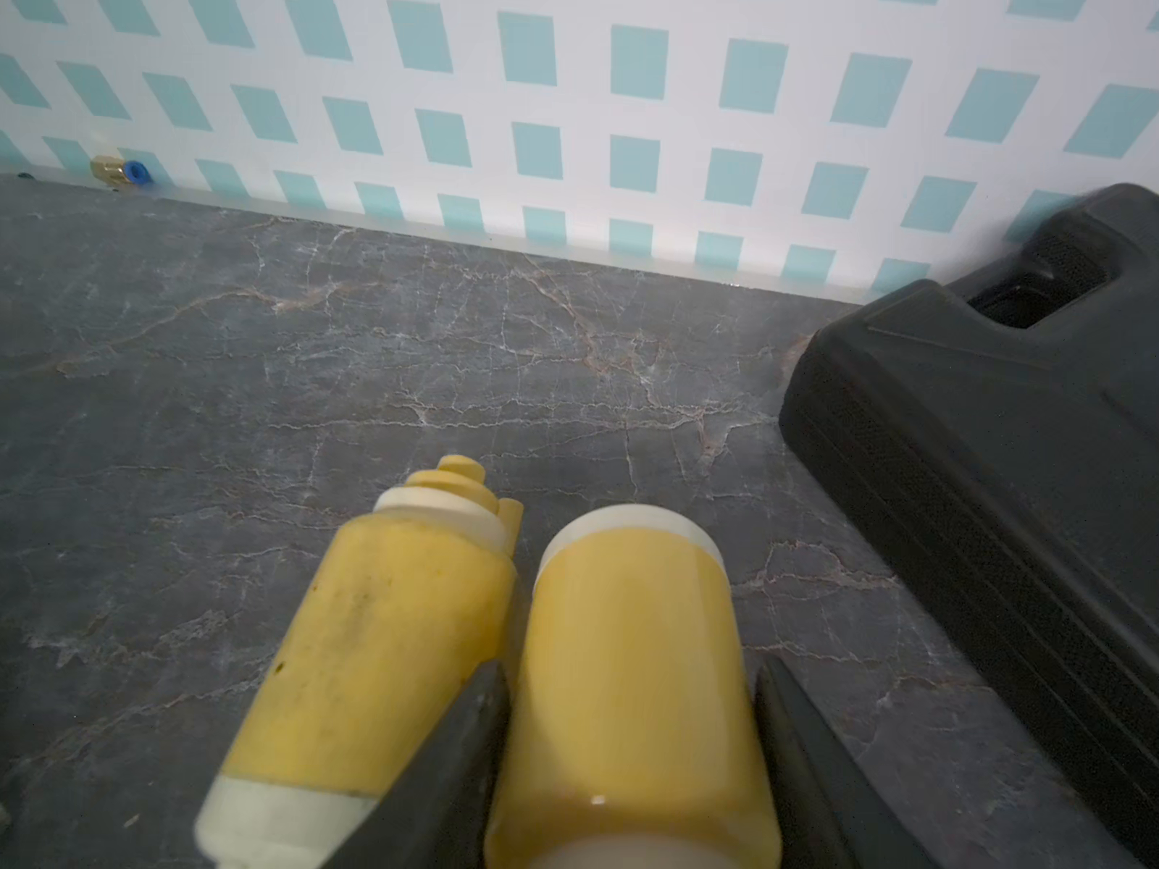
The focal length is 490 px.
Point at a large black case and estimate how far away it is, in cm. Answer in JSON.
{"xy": [1068, 426], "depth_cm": 16.0}
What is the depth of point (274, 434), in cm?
22.3
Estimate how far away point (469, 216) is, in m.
0.344
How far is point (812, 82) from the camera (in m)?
0.253
